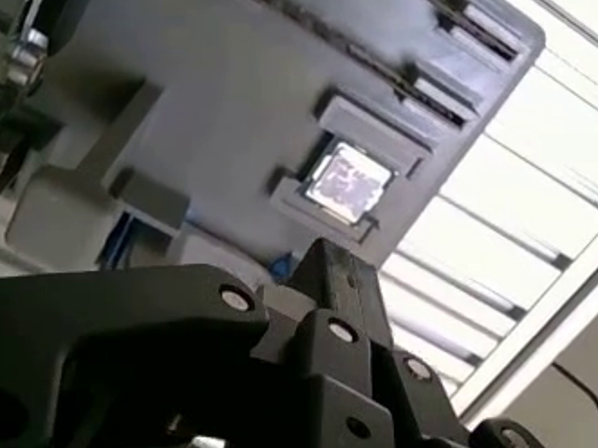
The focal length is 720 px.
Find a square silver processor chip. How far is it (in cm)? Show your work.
Pixel: (349, 181)
Endpoints: (318, 163), (376, 202)
Span in the image = sqrt((376 - 318)**2 + (202 - 163)**2) = 70 px
Actual span ~ 3.5 cm
Distance from the camera = focal length * actual span / span in the image = 720 * 3.5 / 70 = 36.0 cm
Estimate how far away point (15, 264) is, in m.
0.401
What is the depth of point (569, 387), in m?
1.475
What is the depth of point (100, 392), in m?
0.094
